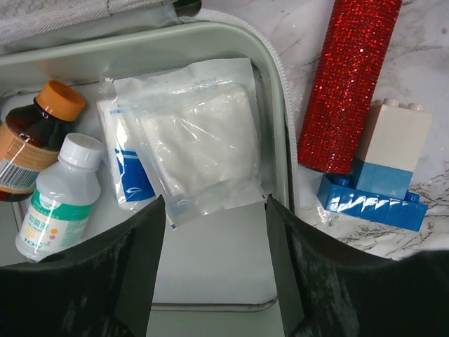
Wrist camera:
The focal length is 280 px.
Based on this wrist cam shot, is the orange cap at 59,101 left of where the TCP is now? Yes.
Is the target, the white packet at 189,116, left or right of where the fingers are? Left.
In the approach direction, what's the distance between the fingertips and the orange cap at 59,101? 8.6 centimetres.
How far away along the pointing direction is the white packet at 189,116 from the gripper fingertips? 7.4 centimetres.
